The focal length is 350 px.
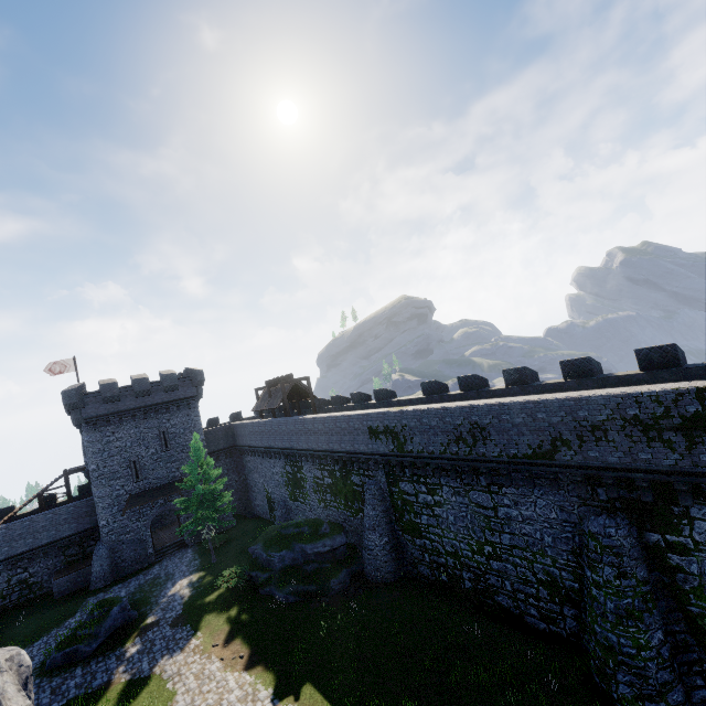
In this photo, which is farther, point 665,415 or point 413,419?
point 413,419

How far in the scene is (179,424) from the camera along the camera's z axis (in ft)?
119

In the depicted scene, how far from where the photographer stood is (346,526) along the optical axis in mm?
26641

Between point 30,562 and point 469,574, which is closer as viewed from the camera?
point 469,574

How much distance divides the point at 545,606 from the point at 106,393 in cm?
3586

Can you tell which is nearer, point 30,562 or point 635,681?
point 635,681

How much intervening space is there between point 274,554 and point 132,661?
28.7 ft

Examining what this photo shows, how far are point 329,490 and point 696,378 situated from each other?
23.0 m

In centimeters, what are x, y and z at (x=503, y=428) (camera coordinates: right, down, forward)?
(655, 329, 1536)

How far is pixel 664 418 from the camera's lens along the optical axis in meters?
11.1

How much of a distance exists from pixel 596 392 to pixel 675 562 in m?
5.99

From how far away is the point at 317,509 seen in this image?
29.7 m

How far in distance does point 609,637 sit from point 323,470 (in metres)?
19.5

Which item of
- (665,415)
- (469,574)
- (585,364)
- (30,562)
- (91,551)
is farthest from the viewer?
(91,551)

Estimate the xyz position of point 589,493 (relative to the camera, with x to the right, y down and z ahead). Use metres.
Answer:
(9.08, 5.40, 13.55)

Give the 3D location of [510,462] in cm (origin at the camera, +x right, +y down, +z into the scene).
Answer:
(684, 478, 1537)

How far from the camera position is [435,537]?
1994 cm

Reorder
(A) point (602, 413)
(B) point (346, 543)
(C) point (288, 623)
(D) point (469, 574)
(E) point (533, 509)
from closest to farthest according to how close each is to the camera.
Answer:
(A) point (602, 413), (E) point (533, 509), (D) point (469, 574), (C) point (288, 623), (B) point (346, 543)

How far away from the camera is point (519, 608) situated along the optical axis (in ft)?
54.1

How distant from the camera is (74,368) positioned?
119ft

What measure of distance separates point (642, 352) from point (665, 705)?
469 inches

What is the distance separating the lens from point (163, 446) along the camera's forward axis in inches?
1374

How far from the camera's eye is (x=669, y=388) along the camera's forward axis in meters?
11.0
